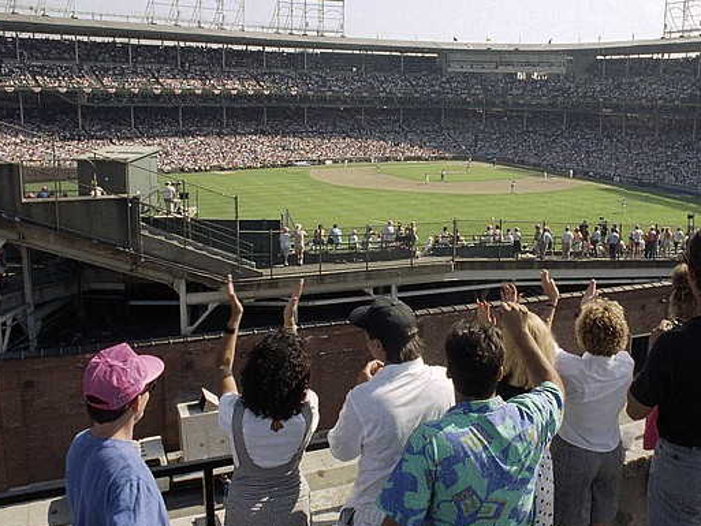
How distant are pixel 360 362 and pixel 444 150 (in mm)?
49779

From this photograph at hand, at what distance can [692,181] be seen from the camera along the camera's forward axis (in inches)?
1874

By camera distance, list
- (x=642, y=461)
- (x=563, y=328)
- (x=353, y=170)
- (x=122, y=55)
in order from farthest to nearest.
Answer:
(x=122, y=55) > (x=353, y=170) > (x=563, y=328) > (x=642, y=461)

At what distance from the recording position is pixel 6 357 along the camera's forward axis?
51.0 feet

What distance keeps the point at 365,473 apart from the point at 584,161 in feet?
193

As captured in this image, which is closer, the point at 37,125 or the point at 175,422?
the point at 175,422

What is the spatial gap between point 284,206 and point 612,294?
20.8 meters

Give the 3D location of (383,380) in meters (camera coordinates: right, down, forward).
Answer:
(0.16, 0.57, 3.50)

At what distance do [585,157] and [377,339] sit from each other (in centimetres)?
6031

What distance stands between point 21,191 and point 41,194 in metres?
0.58

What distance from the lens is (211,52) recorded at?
70.9 m

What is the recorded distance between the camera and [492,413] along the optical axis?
2.85 metres

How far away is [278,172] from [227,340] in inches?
1925

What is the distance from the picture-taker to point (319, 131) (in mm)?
66989

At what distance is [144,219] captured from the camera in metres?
17.4

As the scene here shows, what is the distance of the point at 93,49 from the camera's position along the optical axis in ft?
210

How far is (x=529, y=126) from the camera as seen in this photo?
74.5m

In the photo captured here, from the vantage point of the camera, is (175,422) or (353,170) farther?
(353,170)

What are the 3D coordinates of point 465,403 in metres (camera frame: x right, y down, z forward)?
(0.47, 0.57, 2.89)

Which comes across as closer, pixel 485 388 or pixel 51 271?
pixel 485 388

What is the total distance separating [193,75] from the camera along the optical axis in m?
65.9

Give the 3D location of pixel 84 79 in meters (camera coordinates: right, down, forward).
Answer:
(-21.72, -15.01, 59.43)

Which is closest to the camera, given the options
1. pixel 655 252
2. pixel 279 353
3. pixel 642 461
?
pixel 279 353
